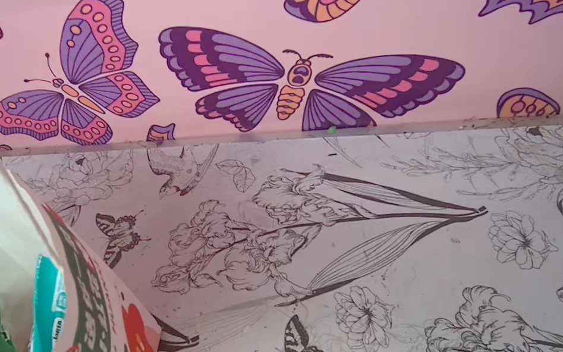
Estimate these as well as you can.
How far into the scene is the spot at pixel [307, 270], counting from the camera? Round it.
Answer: 45 centimetres.
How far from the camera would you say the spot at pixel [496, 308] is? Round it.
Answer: 42 centimetres.
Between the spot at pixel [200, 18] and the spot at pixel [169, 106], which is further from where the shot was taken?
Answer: The spot at pixel [169, 106].
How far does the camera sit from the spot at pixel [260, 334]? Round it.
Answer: 40 centimetres.
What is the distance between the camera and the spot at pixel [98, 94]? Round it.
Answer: 57 centimetres.
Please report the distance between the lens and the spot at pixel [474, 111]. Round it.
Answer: 60 centimetres.
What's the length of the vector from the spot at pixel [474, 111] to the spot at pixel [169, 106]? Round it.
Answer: 42 centimetres.
